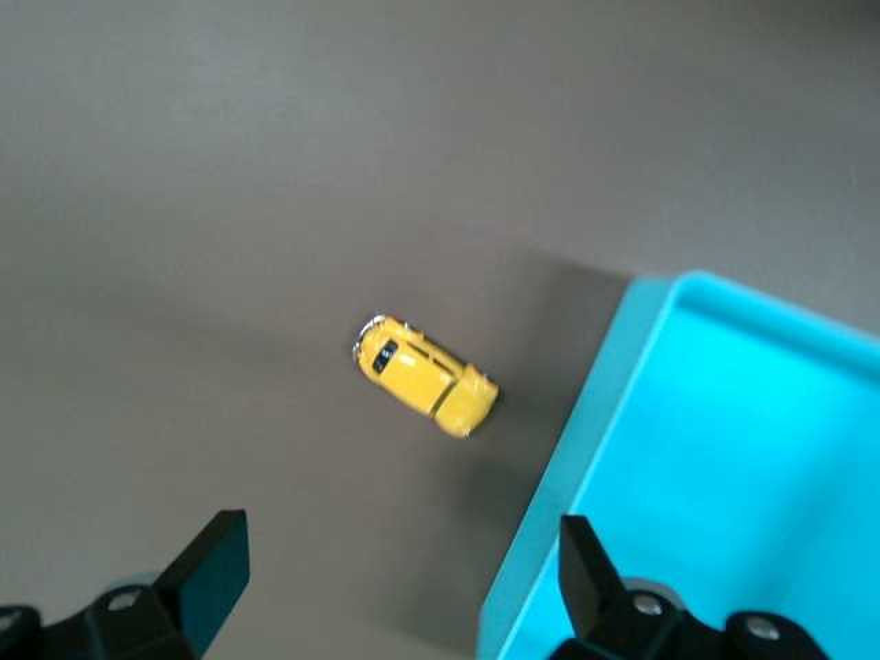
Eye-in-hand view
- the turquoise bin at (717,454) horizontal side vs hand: right
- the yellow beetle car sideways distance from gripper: left by 0.8 inches
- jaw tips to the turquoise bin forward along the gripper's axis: 9.2 inches
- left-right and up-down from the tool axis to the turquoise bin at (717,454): right by 8.8 inches; down by 2.4 inches
